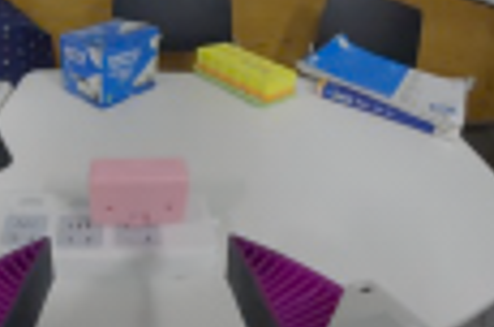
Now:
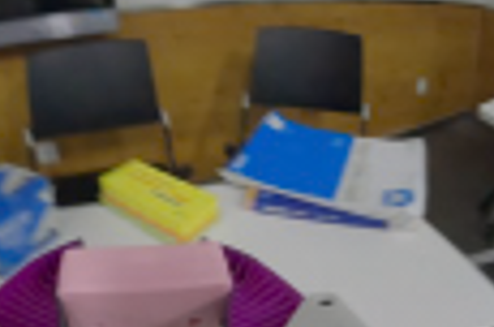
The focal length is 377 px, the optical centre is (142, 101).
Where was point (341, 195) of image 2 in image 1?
[396, 97]
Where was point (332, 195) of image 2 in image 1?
[389, 96]
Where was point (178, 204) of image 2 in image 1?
[264, 72]
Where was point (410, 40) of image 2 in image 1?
[465, 35]
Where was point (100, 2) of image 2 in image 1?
out of view
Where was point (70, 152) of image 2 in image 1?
hidden
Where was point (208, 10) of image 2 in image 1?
out of view
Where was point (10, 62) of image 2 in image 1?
out of view
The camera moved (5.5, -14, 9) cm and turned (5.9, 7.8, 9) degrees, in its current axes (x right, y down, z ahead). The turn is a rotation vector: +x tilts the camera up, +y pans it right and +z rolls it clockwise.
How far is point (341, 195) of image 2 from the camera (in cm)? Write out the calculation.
In image 1: (396, 97)
Lens distortion: too large to triangulate
Estimated depth ~ 46.1 cm
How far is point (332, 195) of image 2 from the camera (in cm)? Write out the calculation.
In image 1: (389, 96)
Lens distortion: too large to triangulate
Estimated depth ~ 46.5 cm
